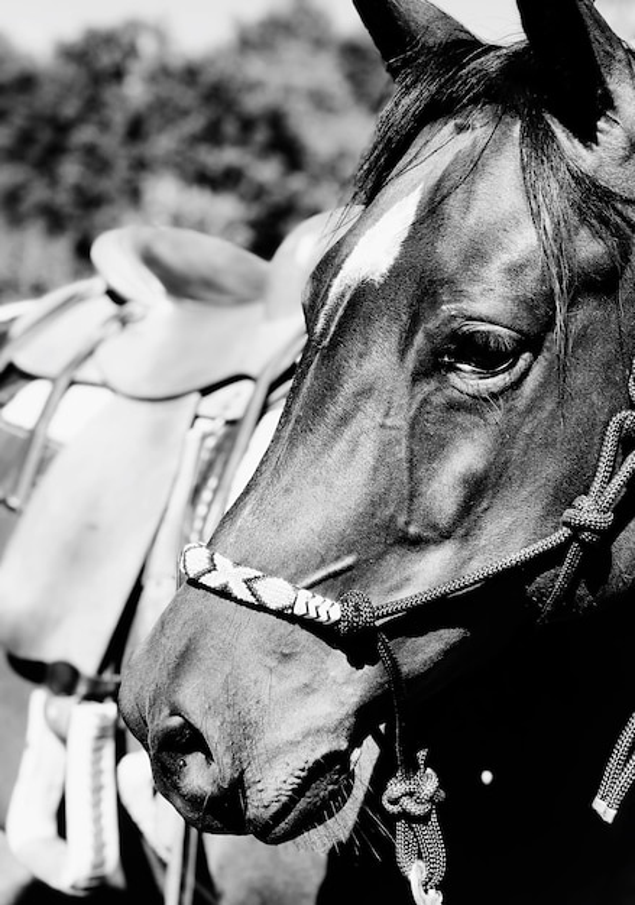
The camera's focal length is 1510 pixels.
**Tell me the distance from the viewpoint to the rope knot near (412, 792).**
1.202 meters.

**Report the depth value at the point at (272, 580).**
1.129 meters.

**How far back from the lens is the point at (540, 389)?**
1.134 meters.

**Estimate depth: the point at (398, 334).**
1.138 meters.

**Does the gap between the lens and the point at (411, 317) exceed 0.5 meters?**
Yep.

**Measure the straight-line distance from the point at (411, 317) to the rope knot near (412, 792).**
0.378 meters.

